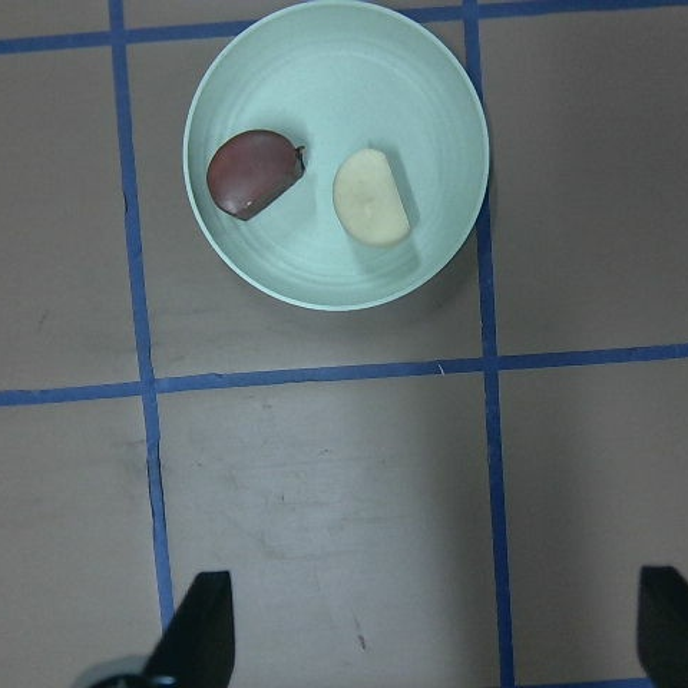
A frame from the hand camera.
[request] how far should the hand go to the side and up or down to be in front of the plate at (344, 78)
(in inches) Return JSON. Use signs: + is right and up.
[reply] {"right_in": -1.4, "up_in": 8.2}
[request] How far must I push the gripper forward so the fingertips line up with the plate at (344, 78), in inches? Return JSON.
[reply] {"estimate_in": 12.3}
